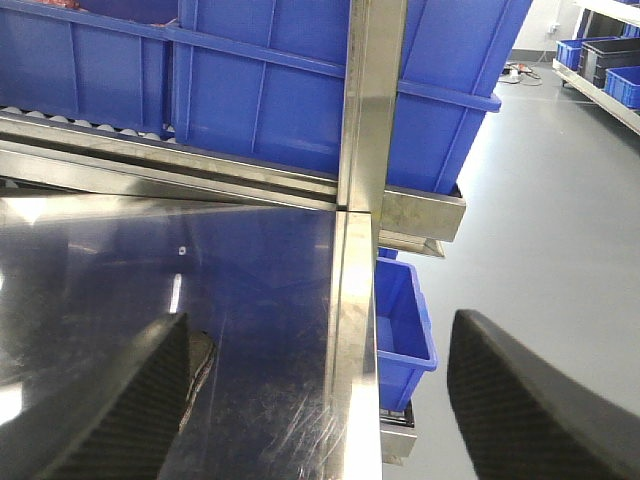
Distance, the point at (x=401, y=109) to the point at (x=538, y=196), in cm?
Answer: About 197.9 centimetres apart.
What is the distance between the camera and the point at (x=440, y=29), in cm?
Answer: Roughly 66.2 centimetres.
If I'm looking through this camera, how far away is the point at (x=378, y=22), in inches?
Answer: Roughly 22.5 inches from the viewpoint.
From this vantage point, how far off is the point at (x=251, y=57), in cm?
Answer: Maybe 68.3 centimetres.
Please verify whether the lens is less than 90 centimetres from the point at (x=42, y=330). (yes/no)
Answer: Yes.
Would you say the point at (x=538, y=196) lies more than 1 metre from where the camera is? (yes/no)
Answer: Yes.
